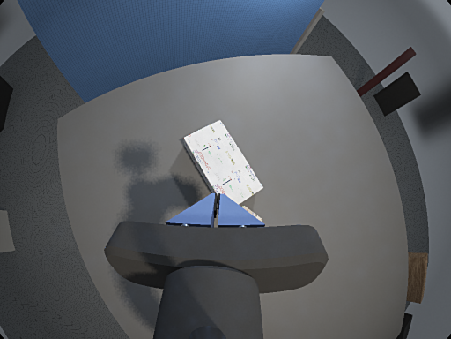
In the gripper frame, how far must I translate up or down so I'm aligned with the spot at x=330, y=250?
down: 264mm
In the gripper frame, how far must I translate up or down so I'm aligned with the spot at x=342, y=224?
down: 223mm
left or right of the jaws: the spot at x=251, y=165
right
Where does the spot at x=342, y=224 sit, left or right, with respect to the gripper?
right
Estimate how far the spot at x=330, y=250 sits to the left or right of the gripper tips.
right: 279mm
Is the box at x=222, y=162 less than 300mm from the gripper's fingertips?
yes
